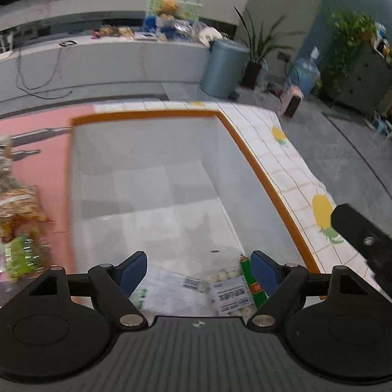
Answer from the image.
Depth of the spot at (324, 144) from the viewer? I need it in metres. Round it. 1.5 metres
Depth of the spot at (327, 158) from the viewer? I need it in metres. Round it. 1.3 metres
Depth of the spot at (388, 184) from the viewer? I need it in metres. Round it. 1.5 metres
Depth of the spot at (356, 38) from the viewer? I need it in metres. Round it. 1.4 metres
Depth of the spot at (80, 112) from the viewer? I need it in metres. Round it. 0.4 metres
